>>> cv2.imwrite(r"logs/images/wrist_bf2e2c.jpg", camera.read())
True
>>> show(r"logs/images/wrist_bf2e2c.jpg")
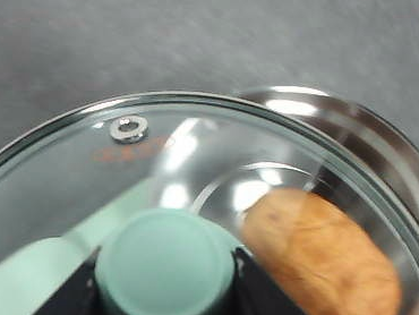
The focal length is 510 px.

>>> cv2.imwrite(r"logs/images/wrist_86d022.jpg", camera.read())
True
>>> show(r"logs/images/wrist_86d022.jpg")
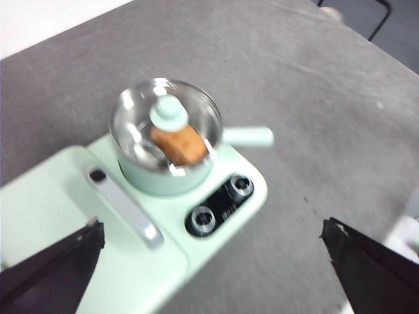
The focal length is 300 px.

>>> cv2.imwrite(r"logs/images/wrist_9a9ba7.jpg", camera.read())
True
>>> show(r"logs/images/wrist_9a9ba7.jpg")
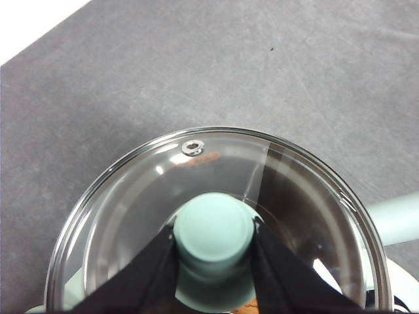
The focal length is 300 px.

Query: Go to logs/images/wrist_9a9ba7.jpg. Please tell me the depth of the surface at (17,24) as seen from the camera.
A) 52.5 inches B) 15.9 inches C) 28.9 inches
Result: B
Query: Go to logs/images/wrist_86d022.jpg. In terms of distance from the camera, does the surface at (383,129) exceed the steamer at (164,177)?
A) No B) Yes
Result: B
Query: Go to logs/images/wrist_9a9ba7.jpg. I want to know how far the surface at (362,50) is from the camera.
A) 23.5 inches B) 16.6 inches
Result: B
